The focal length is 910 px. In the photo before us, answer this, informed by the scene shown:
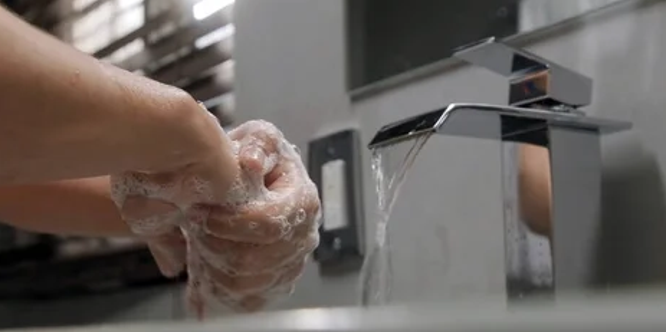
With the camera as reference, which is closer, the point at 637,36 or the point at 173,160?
the point at 173,160

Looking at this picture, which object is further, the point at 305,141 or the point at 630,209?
the point at 305,141

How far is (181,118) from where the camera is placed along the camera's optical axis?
1.72ft

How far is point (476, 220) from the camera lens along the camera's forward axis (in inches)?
29.4

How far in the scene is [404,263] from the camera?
80 centimetres

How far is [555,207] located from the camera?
632 mm

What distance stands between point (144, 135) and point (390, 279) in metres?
0.37

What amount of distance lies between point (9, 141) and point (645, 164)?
0.43m

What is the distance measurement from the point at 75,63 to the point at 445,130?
271 millimetres

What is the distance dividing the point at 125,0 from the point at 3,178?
0.99 meters

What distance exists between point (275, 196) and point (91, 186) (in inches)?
6.5

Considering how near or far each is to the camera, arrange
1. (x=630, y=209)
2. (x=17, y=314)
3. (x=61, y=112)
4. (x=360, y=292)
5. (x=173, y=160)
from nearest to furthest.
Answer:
(x=61, y=112), (x=173, y=160), (x=630, y=209), (x=360, y=292), (x=17, y=314)

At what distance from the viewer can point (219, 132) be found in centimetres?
57

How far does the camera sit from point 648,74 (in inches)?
25.1

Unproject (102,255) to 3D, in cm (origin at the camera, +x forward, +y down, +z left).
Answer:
(132, 13, 33)

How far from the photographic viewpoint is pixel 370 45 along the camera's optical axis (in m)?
0.89

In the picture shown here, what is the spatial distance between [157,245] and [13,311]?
1051mm

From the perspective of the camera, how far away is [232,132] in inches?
26.5

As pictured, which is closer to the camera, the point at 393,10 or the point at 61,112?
the point at 61,112

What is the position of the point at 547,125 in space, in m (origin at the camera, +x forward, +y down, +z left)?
(0.63, -0.03, -0.15)

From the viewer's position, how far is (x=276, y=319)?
223 mm

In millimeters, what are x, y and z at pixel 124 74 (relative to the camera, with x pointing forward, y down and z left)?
(489, -50, 112)

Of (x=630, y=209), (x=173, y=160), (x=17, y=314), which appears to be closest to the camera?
(x=173, y=160)
